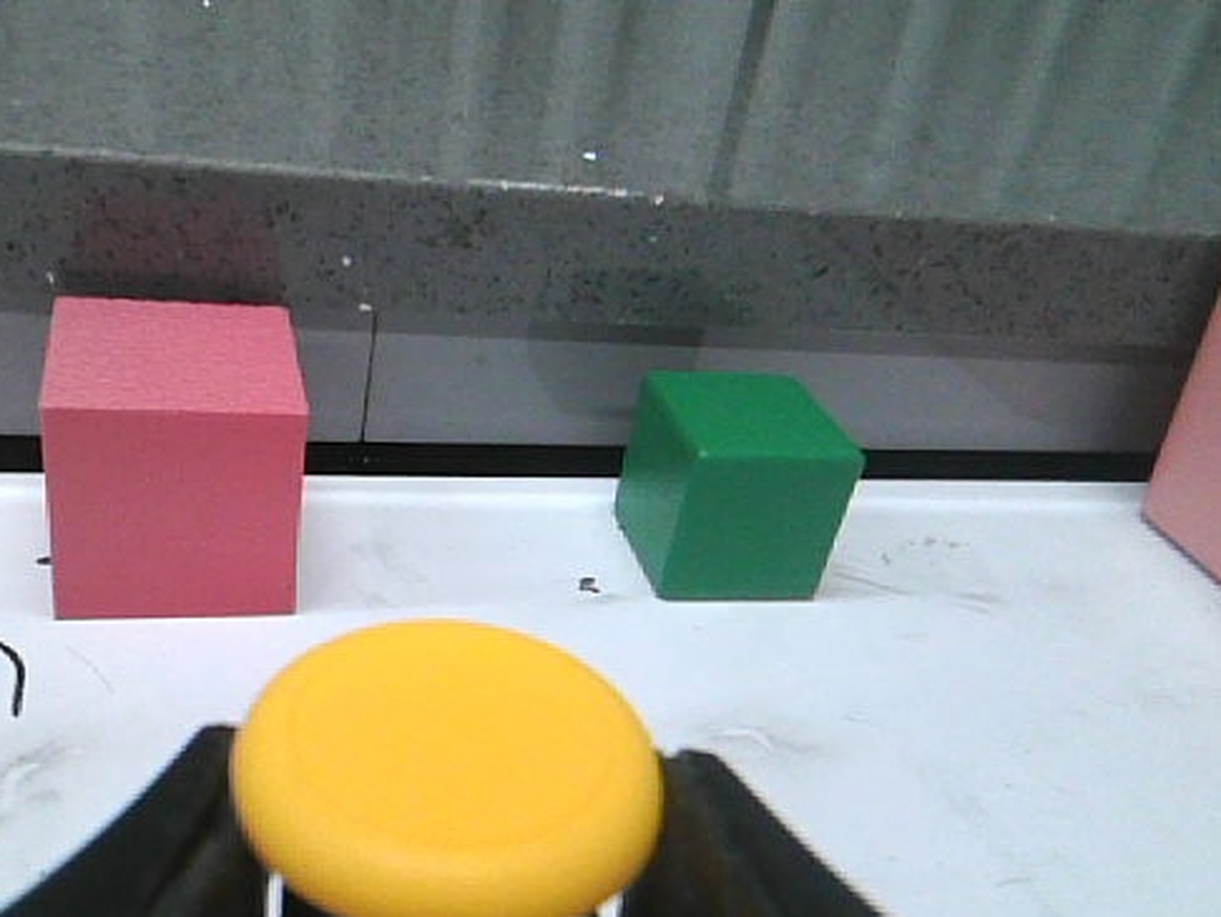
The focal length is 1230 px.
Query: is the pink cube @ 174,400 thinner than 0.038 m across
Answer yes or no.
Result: no
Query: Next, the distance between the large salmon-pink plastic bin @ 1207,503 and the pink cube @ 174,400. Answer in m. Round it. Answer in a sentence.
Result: A string stretched from the large salmon-pink plastic bin @ 1207,503 to the pink cube @ 174,400 would measure 0.32 m.
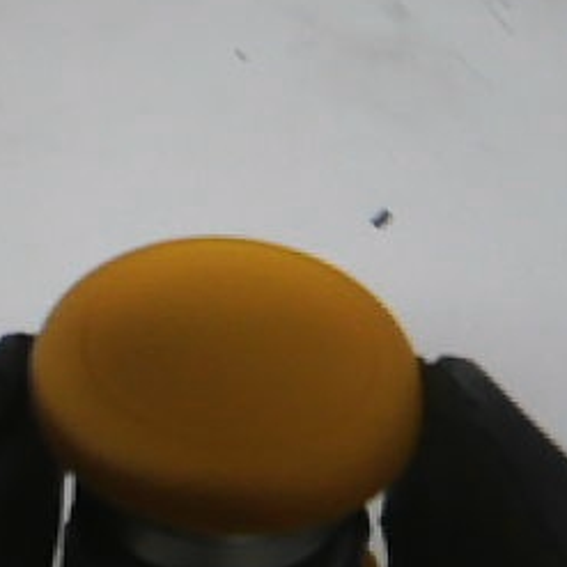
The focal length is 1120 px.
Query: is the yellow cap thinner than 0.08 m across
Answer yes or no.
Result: yes
